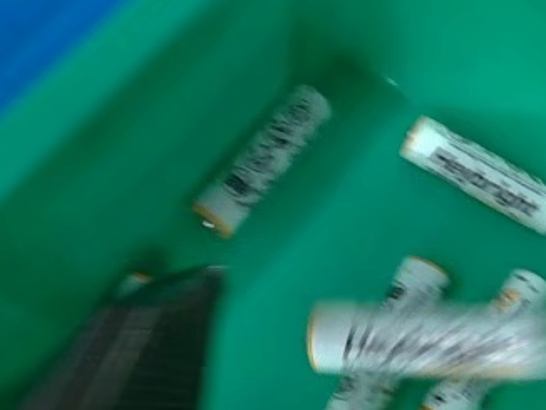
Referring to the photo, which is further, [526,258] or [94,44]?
[526,258]

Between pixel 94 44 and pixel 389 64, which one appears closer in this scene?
pixel 94 44

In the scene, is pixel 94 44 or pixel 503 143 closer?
pixel 94 44

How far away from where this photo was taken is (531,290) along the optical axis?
0.611 feet

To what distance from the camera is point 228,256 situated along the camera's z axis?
195 millimetres

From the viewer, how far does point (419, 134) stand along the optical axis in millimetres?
196

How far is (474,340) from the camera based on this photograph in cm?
15.8

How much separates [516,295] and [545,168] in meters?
0.04

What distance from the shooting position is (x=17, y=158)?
11.4 centimetres

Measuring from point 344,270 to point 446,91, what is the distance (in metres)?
0.06

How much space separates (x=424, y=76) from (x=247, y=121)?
0.180ft

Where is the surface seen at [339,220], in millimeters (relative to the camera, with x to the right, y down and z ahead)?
(21, 5, 201)

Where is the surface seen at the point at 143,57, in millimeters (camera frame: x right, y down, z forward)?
(-23, -26, 123)

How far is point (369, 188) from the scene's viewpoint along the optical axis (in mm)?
204

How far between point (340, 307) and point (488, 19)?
8.9cm

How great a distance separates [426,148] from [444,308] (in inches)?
1.90

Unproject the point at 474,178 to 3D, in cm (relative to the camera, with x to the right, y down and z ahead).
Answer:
(6.1, -0.8, 19.4)

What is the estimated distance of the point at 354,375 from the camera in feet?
0.59

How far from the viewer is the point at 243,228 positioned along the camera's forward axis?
19.8 cm

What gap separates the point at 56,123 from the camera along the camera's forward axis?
0.384ft

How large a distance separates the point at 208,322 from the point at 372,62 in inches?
5.53
